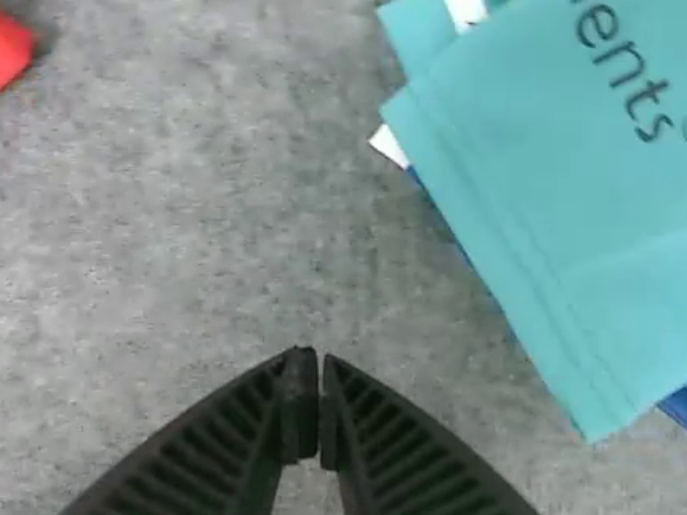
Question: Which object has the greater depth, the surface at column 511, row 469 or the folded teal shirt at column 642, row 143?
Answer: The surface at column 511, row 469

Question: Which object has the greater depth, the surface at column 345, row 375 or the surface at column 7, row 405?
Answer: The surface at column 7, row 405

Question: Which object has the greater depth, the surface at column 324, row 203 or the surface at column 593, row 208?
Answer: The surface at column 324, row 203

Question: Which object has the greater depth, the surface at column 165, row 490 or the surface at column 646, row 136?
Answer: The surface at column 646, row 136

